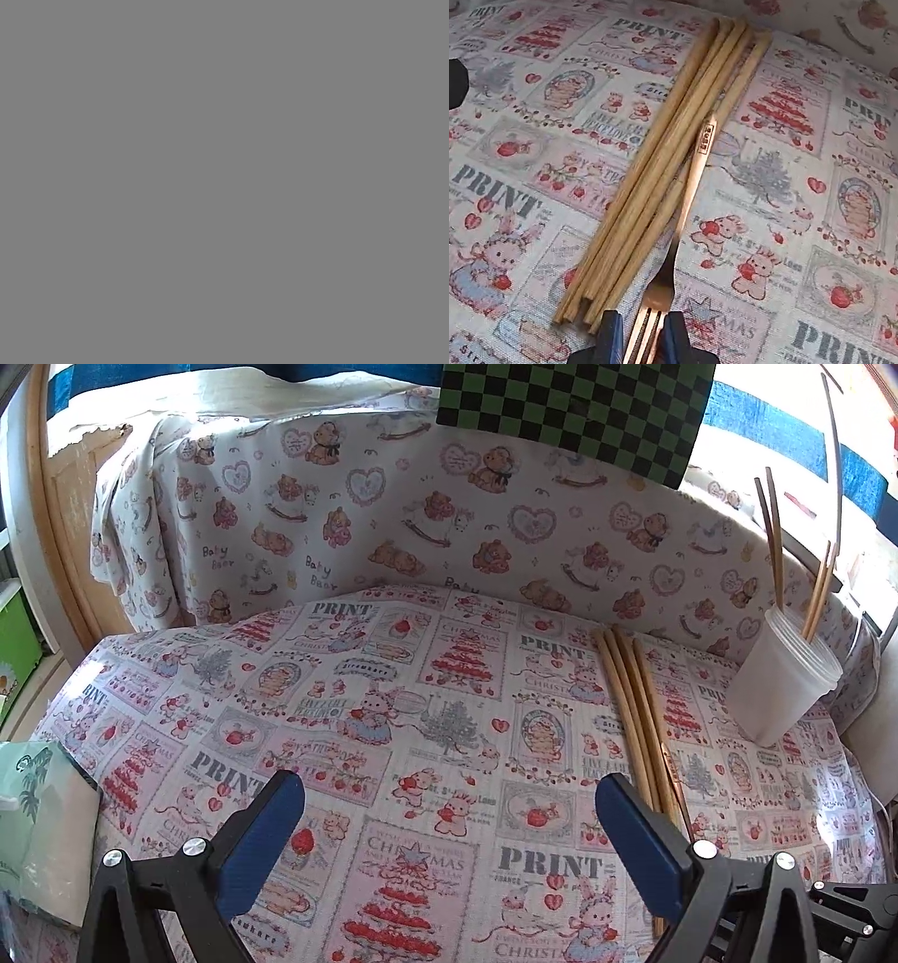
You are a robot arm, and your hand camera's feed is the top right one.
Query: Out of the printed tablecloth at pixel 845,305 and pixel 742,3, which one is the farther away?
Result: pixel 742,3
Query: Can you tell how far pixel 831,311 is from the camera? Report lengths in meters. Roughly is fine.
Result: 0.13
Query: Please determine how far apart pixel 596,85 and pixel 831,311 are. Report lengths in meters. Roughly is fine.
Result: 0.17
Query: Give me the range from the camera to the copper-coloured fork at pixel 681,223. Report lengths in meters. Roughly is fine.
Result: 0.15
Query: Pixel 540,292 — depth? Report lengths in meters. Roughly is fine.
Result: 0.13
